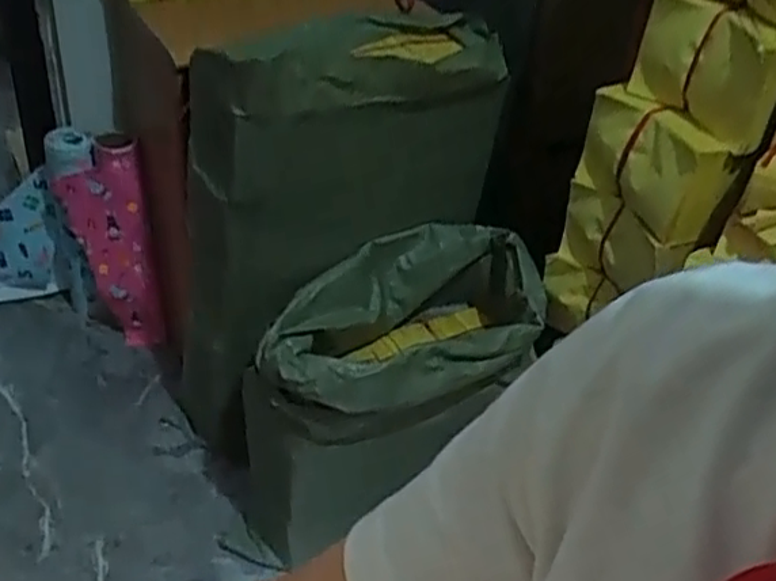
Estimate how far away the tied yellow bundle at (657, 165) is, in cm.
122.0
